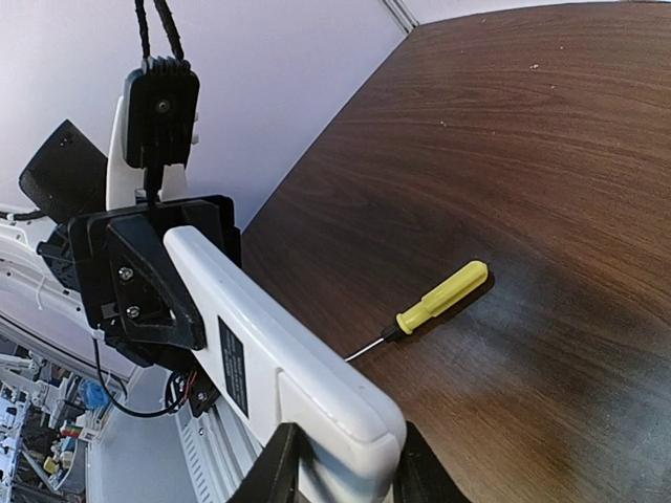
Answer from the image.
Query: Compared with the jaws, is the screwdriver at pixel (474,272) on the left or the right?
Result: right
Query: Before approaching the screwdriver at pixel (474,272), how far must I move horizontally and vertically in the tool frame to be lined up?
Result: 9.9cm to the right; 3.2cm down
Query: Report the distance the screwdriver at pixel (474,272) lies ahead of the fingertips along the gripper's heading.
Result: 16.6cm
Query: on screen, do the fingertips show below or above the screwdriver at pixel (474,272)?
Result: below
